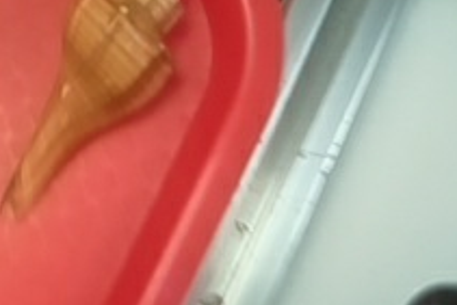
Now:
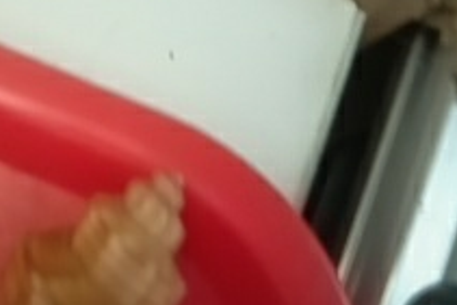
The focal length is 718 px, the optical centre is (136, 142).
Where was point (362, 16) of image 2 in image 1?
out of view
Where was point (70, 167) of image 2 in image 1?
out of view
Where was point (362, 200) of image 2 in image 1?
out of view
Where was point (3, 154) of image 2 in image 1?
out of view
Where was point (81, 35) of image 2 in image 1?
out of view
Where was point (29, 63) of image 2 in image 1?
out of view
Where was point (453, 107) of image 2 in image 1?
out of view
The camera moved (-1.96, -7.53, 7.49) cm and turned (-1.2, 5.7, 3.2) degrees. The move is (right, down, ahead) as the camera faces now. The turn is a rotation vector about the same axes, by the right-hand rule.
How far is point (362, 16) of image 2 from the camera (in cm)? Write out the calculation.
Match in image 1: out of view, so can't triangulate
Depth ≈ 14.8 cm
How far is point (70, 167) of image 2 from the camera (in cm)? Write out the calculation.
Match in image 1: out of view, so can't triangulate
Depth ≈ 12.5 cm
